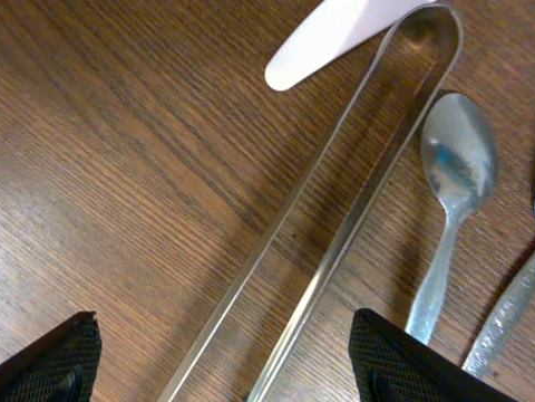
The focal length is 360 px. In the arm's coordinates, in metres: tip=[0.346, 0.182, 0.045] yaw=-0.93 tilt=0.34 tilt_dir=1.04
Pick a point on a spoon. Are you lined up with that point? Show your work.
Spoon: pixel (457, 141)
Where the gripper would land: (244, 263)
Offset right in the image ≈ 0.076 m
Offset up in the image ≈ 0.052 m
Image right, in the arm's axes = (cos(yaw), sin(yaw)) = (cos(-0.93), sin(-0.93)) = (0.598, -0.802)
Image up, in the arm's axes = (-sin(yaw), cos(yaw)) = (0.802, 0.598)
Move = offset right × image right + offset up × image up = 0.076 × (0.598, -0.802) + 0.052 × (0.802, 0.598) = (0.087, -0.030) m
Goal = tip + move = (0.346, 0.182) + (0.087, -0.030) = (0.433, 0.152) m
Distance to move = √(0.087² + (-0.030)²) = 0.092 m
Lined up (within 0.02 m)? 0.092 ≥ 0.02, so no
